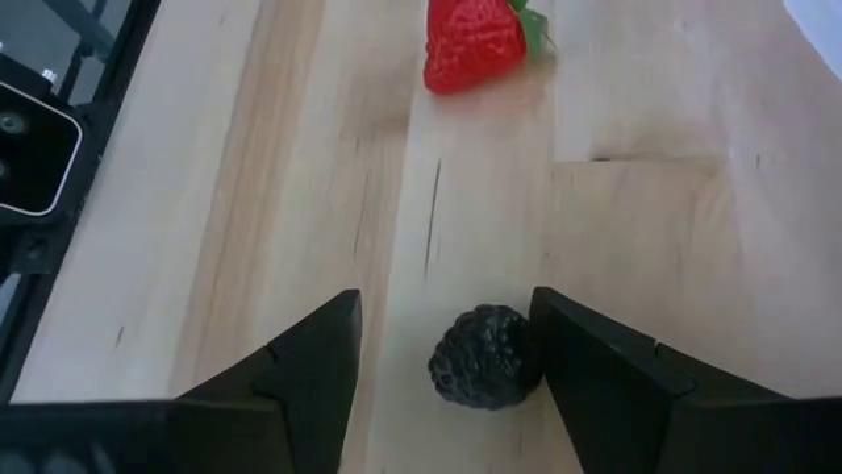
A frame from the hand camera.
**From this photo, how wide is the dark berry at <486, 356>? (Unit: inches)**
I'd estimate 1.0 in.

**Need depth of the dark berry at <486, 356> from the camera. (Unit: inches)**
That's 3.8 in.

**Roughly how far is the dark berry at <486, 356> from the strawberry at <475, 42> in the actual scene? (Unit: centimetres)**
Approximately 8.7 cm.

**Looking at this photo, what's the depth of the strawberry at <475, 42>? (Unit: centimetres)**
It's 12.3 cm away.

